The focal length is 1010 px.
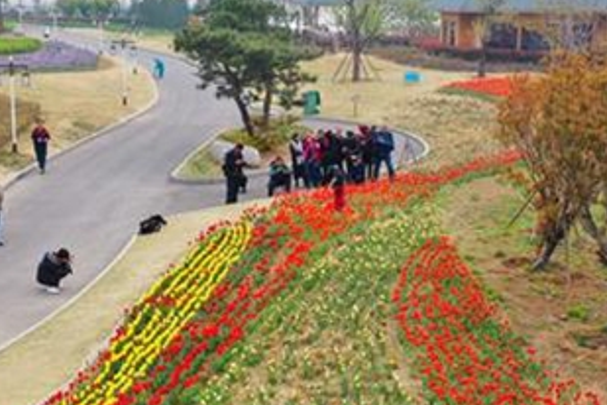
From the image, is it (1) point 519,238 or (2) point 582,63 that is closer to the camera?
(2) point 582,63

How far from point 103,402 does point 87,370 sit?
1662mm

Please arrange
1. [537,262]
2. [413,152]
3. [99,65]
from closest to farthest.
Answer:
1. [537,262]
2. [413,152]
3. [99,65]

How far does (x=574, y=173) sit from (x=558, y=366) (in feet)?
11.9

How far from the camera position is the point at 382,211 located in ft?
73.3

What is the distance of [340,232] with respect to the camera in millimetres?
20487

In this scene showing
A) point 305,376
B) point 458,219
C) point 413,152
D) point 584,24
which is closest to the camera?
point 305,376

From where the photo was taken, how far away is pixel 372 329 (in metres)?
15.3

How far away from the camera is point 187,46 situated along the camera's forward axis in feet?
114

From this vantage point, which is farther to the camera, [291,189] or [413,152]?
[413,152]

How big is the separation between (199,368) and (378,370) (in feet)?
8.55

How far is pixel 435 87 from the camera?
54631 millimetres

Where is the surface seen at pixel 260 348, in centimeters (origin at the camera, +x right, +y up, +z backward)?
(-64, -218, -1490)

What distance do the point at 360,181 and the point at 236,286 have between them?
9.37 meters

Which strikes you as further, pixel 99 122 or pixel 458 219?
pixel 99 122

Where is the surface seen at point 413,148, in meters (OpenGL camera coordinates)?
(4.03, 1.96, -36.76)

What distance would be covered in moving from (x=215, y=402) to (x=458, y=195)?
13696 millimetres

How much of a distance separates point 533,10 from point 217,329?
5054 cm

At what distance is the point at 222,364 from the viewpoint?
570 inches

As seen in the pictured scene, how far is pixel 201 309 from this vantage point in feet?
57.0

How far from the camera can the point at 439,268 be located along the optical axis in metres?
17.4

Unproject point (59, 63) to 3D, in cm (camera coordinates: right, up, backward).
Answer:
(-1411, 798, -6041)

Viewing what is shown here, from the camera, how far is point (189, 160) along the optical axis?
112 feet
